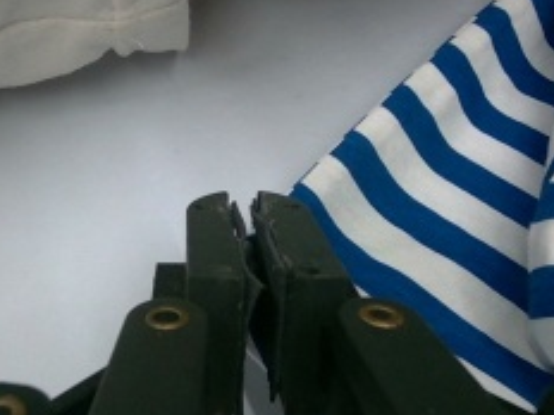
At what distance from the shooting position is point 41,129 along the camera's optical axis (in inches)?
6.19

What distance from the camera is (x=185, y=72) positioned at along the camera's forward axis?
6.80 inches

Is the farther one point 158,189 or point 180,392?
point 158,189

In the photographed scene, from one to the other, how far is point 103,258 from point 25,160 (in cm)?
4.5

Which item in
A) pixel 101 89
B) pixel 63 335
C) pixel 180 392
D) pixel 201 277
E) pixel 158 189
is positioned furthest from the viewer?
pixel 101 89

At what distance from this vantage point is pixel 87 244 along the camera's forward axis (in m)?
0.136

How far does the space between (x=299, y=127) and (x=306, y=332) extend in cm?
9.0

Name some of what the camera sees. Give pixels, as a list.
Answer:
- striped fabric (502, 158)

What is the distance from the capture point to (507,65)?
0.628ft

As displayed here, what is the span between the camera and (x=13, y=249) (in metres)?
0.134

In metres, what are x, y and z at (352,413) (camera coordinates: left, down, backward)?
(-0.010, 0.029, -0.075)

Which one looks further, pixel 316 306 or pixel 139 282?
pixel 139 282

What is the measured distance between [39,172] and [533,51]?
173 mm

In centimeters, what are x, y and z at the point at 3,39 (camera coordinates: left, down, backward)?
(8.2, -5.1, -14.6)

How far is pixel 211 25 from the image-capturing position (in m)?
0.186

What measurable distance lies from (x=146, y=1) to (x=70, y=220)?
2.81 inches

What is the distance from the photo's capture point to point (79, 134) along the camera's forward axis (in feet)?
0.514

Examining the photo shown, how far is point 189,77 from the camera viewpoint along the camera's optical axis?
6.75 inches
